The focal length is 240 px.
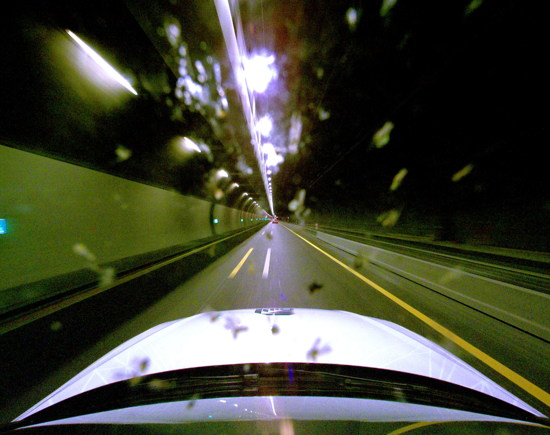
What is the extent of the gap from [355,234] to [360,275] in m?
16.7

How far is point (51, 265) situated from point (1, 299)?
6.25ft

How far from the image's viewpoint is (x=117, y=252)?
8519 millimetres

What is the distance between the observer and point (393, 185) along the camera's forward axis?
20.1m

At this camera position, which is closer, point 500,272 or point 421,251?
point 500,272

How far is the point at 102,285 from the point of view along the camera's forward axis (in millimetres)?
5434

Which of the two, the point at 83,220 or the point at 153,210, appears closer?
the point at 83,220

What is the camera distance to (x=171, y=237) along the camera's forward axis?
13.3 meters

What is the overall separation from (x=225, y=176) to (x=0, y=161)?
16.0 metres

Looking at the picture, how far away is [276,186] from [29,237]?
41.8 meters

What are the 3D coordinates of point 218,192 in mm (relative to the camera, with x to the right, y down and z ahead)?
(-5387, -2293, 22340)

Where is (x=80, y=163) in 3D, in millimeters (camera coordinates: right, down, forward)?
(-5725, -1561, 6919)

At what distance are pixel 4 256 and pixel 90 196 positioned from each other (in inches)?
116

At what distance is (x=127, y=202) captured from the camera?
9.46 m

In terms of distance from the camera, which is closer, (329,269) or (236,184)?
(329,269)

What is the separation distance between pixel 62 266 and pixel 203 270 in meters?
3.65

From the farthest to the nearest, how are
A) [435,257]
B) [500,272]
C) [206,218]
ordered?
1. [206,218]
2. [435,257]
3. [500,272]

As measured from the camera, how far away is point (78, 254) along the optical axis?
22.6 ft

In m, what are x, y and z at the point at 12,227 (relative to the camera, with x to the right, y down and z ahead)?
(-5.93, 0.23, 5.27)

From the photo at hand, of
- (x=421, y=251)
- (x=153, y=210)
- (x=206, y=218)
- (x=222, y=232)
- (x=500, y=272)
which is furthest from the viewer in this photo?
(x=222, y=232)

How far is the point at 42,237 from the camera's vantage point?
232 inches

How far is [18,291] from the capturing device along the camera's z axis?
15.1 ft

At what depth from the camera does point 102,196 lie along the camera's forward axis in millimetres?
8089
